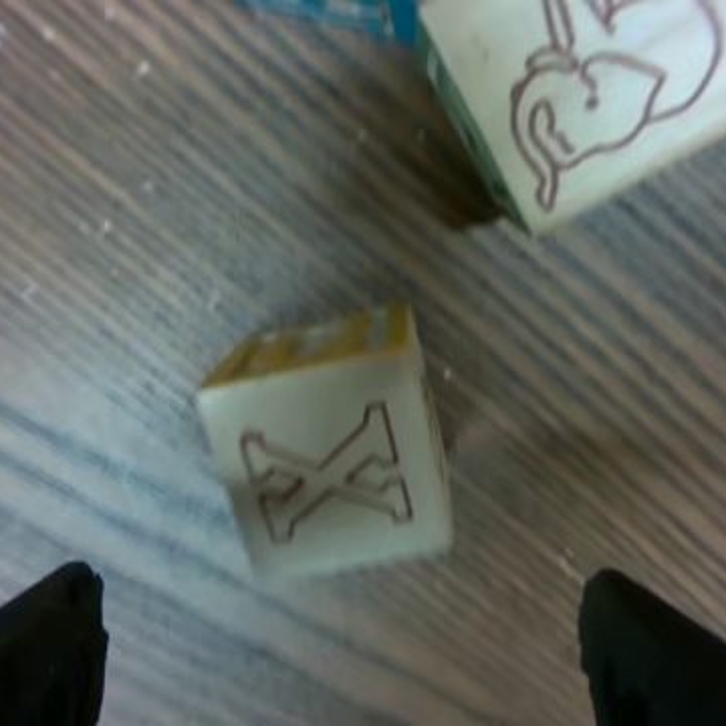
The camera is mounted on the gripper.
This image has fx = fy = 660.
Tell me whether the hand should shift up or down, as the wrist camera sees it, to point at the yellow-faced cube at (315, 406). up
how far r the fingers from the elephant cube at (593, 87)
I need it in centimeters. 7.4
Could you work out how far sideways the hand has to go to line up with the yellow-faced cube at (315, 406)? I need it in centimeters. left by 0.5
